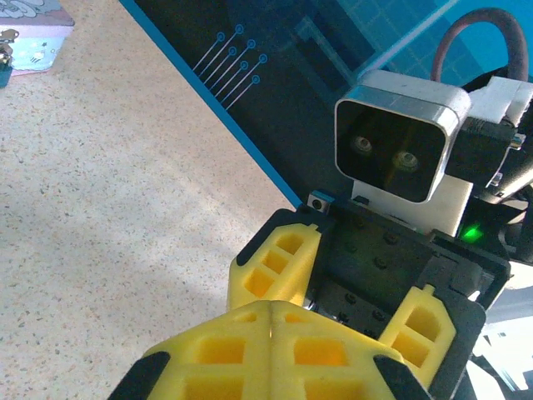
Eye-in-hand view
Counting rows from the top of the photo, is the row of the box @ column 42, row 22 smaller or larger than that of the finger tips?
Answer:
The row number is smaller for the box @ column 42, row 22.
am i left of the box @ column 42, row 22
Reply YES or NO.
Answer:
NO
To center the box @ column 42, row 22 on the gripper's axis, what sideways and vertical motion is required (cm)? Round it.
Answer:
You'd move 24 cm to the left and 8 cm up.
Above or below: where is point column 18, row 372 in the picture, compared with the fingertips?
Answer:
In the picture, point column 18, row 372 is below the fingertips.
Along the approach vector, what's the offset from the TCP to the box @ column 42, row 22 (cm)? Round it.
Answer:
Close to 31 cm.
